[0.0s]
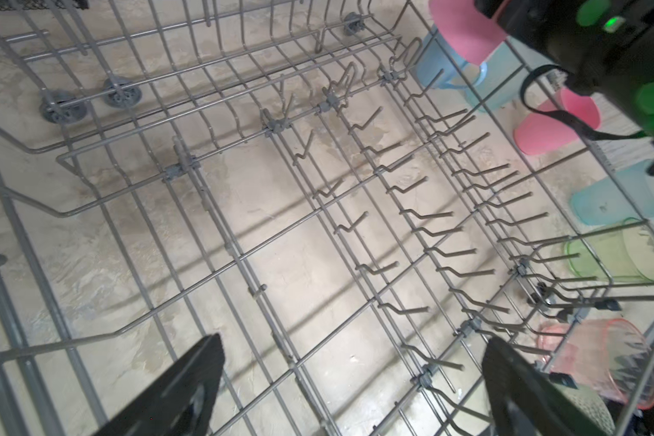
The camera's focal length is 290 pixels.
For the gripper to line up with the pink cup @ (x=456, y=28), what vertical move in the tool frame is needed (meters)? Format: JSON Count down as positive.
{"down_m": -0.091}
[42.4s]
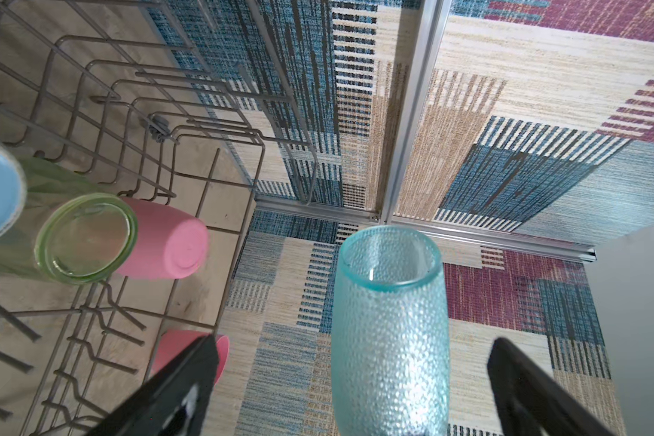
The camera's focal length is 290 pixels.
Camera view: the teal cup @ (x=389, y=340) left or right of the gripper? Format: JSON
{"estimate": "right"}
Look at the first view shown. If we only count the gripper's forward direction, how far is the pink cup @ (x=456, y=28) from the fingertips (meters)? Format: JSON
{"estimate_m": 0.227}
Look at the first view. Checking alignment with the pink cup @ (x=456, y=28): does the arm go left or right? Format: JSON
{"estimate": "right"}
